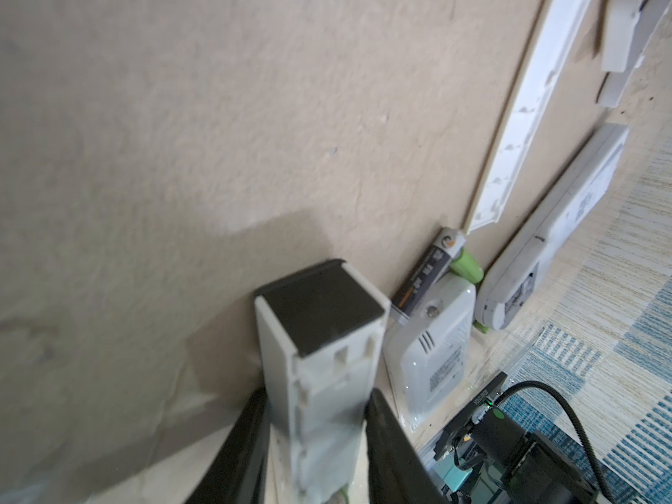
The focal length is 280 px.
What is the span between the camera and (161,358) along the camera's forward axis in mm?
63

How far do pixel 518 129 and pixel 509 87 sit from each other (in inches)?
0.78

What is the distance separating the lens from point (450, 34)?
0.08 meters

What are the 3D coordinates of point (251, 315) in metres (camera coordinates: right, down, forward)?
(-0.023, 0.016, 0.075)

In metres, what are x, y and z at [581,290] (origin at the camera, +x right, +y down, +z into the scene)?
(0.489, 0.072, 0.612)

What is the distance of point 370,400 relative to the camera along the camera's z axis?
8.6 centimetres

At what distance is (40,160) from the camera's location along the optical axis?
1.41 inches

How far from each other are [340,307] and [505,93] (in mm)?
98

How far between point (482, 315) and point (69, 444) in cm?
20.6

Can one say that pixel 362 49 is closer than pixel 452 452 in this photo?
Yes

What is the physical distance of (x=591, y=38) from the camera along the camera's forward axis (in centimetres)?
13.3

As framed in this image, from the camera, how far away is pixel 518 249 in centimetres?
18.4

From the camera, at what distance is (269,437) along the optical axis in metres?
0.10

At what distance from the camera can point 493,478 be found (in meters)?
0.43

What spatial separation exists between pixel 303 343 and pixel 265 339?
15 millimetres

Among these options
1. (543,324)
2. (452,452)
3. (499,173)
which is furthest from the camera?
(543,324)

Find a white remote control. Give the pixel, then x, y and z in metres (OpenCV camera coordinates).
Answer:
[319,345], at (-0.004, 0.019, 0.063)

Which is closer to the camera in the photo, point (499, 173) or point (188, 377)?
point (188, 377)
